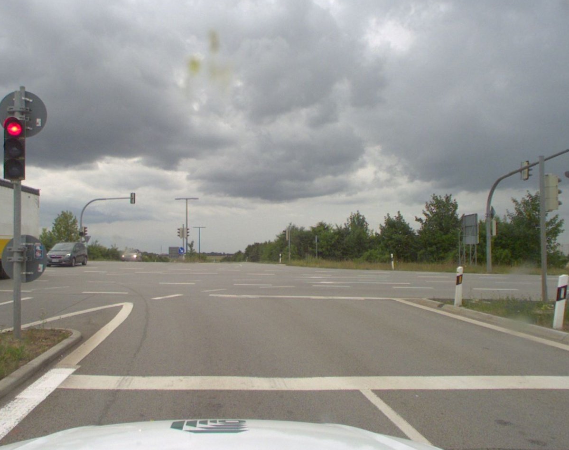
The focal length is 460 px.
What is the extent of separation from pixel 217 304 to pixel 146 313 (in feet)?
7.90

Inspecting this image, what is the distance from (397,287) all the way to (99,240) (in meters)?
47.7

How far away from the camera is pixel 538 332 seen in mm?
8831

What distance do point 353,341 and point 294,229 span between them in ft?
155

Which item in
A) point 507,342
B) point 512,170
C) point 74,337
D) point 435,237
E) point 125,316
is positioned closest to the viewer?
point 74,337

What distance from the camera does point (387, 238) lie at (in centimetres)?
4622

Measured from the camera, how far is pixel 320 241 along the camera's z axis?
5046 centimetres

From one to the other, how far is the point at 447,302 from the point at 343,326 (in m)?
5.55

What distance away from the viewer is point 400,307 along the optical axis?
1218 cm

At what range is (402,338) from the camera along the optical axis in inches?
313

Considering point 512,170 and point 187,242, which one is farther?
point 187,242

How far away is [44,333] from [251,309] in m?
5.29

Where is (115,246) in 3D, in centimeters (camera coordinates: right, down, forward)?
(-2477, 304, 6347)

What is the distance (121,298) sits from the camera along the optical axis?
12280mm

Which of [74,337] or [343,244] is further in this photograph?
[343,244]

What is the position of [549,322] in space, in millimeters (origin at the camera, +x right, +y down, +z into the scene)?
(4601, 1747, 9178)

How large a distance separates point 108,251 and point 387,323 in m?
53.9

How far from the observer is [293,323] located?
368 inches

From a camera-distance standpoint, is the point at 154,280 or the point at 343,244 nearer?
the point at 154,280

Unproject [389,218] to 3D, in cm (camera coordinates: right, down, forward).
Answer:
(966, -58, 4753)

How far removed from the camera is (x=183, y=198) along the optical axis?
158ft

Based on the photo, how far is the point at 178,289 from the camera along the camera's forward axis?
15254mm

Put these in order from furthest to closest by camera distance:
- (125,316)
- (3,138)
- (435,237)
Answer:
(435,237), (125,316), (3,138)
